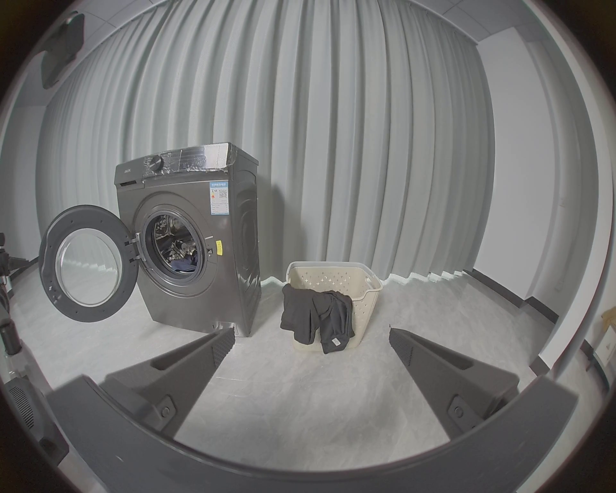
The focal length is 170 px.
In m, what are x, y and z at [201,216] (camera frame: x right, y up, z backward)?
(-0.378, 0.105, -0.522)

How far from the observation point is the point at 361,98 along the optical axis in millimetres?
838

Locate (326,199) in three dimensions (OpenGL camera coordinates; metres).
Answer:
(0.120, 0.304, -1.064)

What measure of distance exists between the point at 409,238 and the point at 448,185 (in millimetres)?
557

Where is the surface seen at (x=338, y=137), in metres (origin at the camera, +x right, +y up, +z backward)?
(0.195, 0.705, -0.963)

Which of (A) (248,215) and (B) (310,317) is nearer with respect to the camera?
(B) (310,317)

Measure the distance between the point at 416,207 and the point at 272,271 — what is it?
121.3cm

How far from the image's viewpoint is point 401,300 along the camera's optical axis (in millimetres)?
1074

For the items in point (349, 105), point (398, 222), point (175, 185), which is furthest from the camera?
point (398, 222)

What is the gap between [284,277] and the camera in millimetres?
1198

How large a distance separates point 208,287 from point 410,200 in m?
1.387

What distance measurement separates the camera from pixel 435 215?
1.160 m

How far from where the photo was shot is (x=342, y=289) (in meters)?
0.853

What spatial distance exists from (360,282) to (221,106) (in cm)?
136.0

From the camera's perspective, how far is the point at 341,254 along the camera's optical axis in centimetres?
118.9

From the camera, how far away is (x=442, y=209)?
3.703ft

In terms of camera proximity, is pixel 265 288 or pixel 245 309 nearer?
pixel 245 309

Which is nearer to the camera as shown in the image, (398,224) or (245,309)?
(245,309)

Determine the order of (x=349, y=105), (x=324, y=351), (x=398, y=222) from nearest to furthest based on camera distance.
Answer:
1. (x=324, y=351)
2. (x=349, y=105)
3. (x=398, y=222)

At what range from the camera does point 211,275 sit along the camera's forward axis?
0.598 metres

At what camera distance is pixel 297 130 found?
0.911m

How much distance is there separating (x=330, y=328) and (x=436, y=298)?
3.480 feet

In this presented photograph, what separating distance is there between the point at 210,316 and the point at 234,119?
1.129 metres
